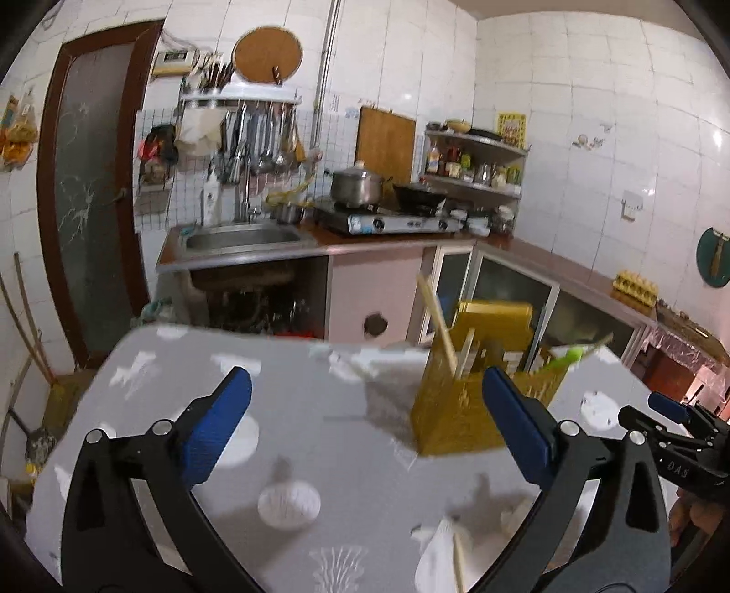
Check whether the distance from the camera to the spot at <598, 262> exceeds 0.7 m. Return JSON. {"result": true}
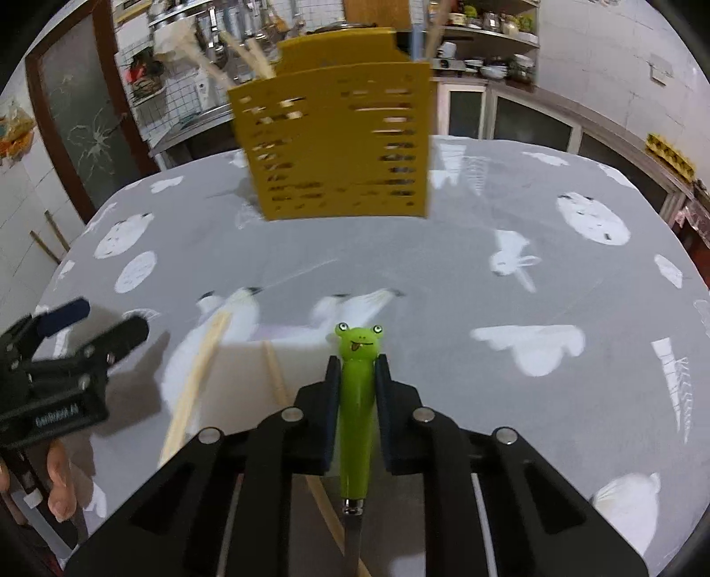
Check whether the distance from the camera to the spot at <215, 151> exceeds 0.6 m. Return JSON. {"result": true}
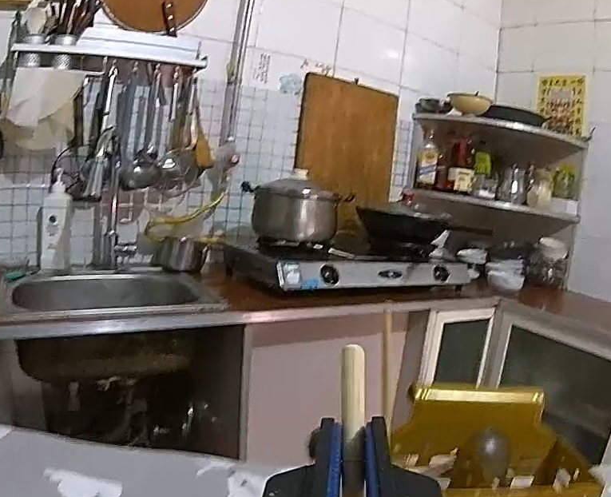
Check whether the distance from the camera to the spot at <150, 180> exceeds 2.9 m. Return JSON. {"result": false}
